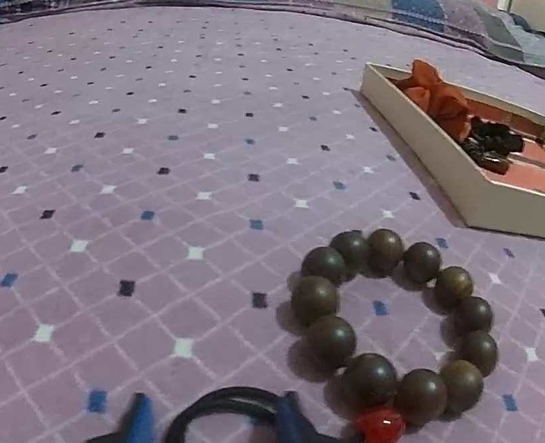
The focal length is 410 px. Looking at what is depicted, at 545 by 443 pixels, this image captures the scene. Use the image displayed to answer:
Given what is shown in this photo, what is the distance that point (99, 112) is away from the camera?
0.31m

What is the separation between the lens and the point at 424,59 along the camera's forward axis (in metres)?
0.71

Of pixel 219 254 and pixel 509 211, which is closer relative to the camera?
pixel 219 254

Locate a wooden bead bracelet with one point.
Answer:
(332,338)

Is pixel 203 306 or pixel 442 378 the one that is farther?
pixel 203 306

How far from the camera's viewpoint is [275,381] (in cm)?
13.3

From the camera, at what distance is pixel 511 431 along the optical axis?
0.13m

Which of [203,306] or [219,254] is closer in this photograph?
[203,306]

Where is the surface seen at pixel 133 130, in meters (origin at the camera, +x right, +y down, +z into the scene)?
(-0.099, -0.069, 0.286)

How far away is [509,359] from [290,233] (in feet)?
0.40

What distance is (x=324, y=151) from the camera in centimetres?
29.3

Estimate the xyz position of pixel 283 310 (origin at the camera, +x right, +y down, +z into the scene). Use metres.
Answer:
(0.005, 0.035, 0.162)

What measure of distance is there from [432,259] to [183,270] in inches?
4.51

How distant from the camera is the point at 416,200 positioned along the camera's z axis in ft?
0.85

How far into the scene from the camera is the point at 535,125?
0.47m

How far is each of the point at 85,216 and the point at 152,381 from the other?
104 millimetres

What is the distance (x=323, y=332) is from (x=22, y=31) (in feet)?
2.75

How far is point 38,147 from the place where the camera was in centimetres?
25.4
